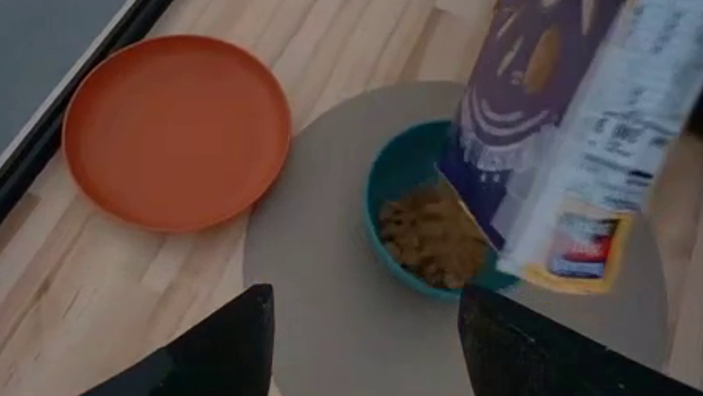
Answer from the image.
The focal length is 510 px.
How far do the arm's fingertips sit from the bowl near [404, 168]? No need to be exact. Reply in plain English.
approx 34 cm
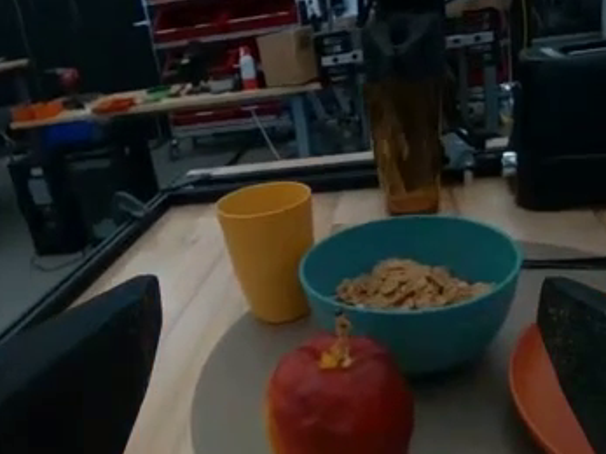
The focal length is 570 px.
How far do the arm's fingertips sit from the cup near [266, 248]? No need to be exact. Reply in plain English.
approx 33 cm
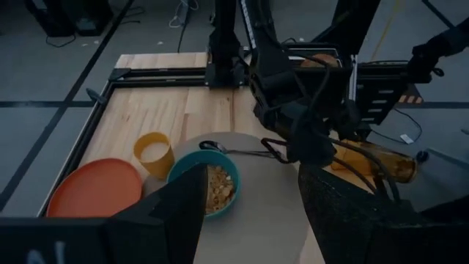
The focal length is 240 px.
How far do the arm's fingertips sit from the small yellow cup? No need to be exact. Reply in plain English.
approx 43 cm
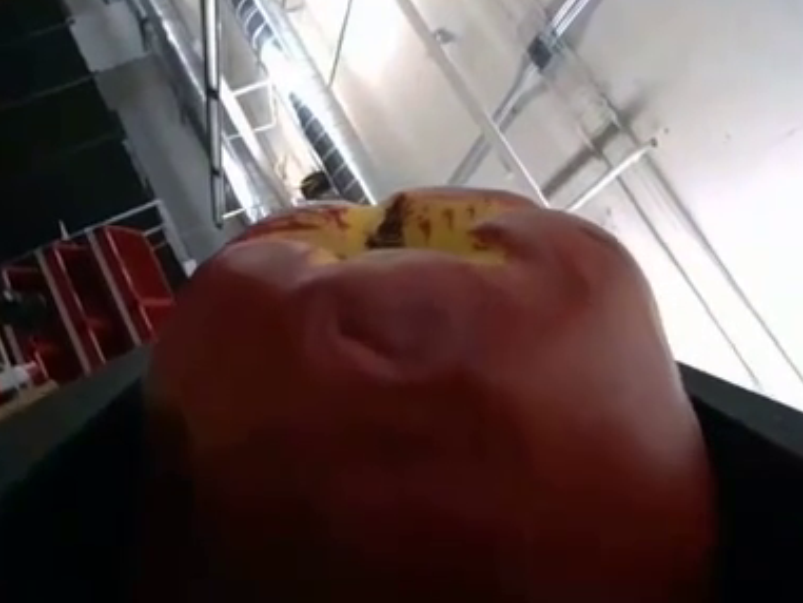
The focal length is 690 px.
How far do the arm's fingertips sit from the apple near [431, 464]? No need to be exact. Reply in plain English.
approx 4 cm
